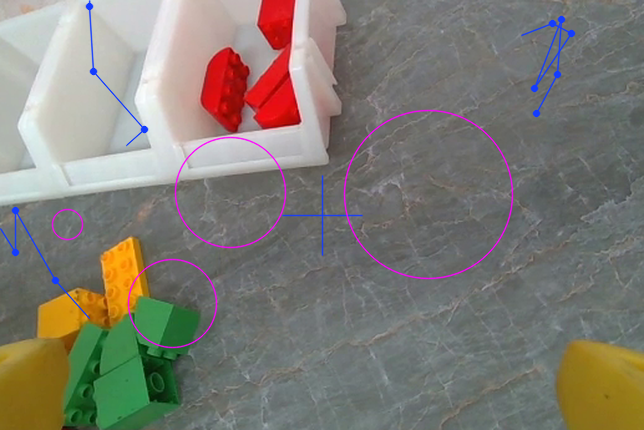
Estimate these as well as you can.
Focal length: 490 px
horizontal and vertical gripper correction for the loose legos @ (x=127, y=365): 118 mm to the left; 169 mm down
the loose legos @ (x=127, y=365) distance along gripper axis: 157 mm
